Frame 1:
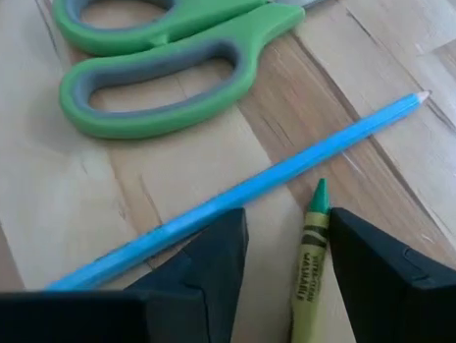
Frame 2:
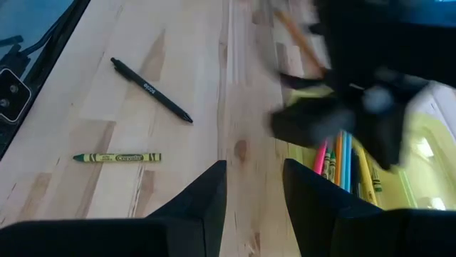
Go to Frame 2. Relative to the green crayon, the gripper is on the right.
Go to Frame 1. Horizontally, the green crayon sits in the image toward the right.
